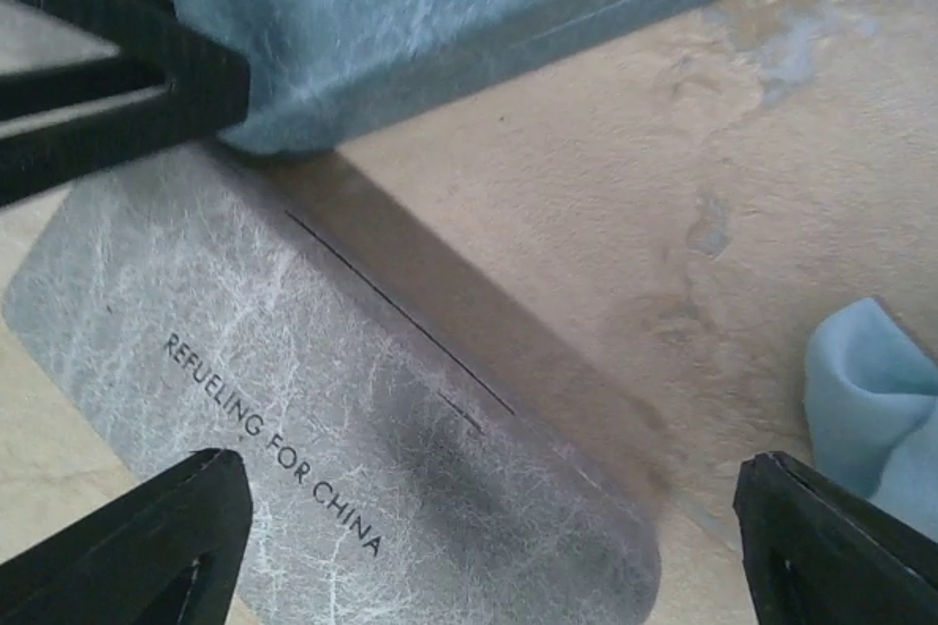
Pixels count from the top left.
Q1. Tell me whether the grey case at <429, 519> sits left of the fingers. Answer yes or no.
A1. yes

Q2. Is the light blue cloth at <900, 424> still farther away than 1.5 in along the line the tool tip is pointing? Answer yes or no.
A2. no

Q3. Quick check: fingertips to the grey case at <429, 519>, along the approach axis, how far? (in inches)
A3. 0.6

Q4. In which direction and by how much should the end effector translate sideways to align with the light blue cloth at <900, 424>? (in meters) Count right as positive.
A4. 0.077

